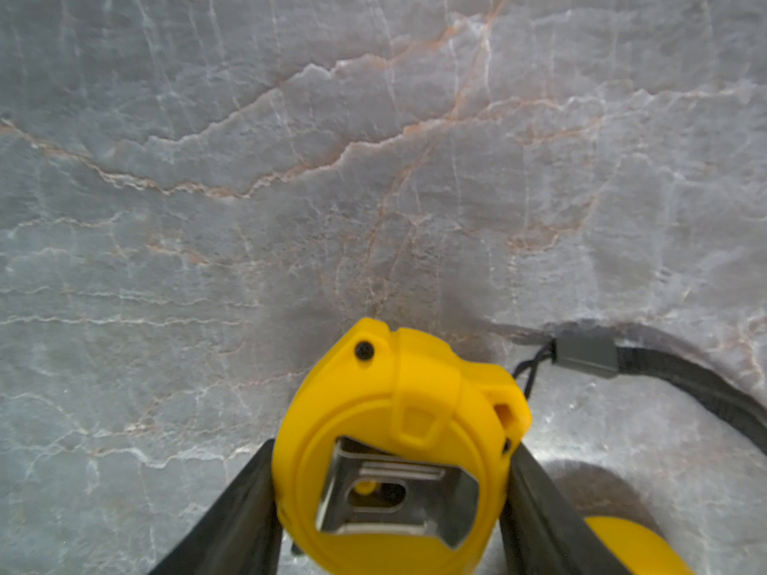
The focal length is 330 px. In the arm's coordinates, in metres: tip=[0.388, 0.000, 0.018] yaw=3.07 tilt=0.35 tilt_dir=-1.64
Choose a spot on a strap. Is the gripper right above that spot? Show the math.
Strap: pixel (704, 385)
Going straight down, the gripper lands at: (387, 461)
Gap right in the image ≈ 0.094 m
Gap up in the image ≈ 0.020 m
Image right, in the arm's axes = (cos(yaw), sin(yaw)) = (cos(3.07), sin(3.07)) = (-0.997, 0.072)
Image up, in the arm's axes = (-sin(yaw), cos(yaw)) = (-0.072, -0.997)
Move = gap right × image right + gap up × image up = 0.094 × (-0.997, 0.072) + 0.020 × (-0.072, -0.997) = (-0.095, -0.013) m
Goal = tip + move = (0.388, 0.000) + (-0.095, -0.013) = (0.293, -0.013) m
Distance to move = √((-0.095)² + (-0.013)²) = 0.096 m
Lined up (within 0.02 m)? 0.096 ≥ 0.02, so no
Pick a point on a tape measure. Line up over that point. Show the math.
Tape measure: pixel (390, 393)
Going straight down, the gripper lands at: (387, 461)
Gap right in the image ≈ 0.001 m
Gap up in the image ≈ 0.029 m
Image right, in the arm's axes = (cos(yaw), sin(yaw)) = (cos(3.07), sin(3.07)) = (-0.997, 0.072)
Image up, in the arm's axes = (-sin(yaw), cos(yaw)) = (-0.072, -0.997)
Move = gap right × image right + gap up × image up = 0.001 × (-0.997, 0.072) + 0.029 × (-0.072, -0.997) = (-0.003, -0.029) m
Goal = tip + move = (0.388, 0.000) + (-0.003, -0.029) = (0.385, -0.029) m
Distance to move = √((-0.003)² + (-0.029)²) = 0.029 m
Lined up already (within 0.02 m)? 0.029 ≥ 0.02, so no
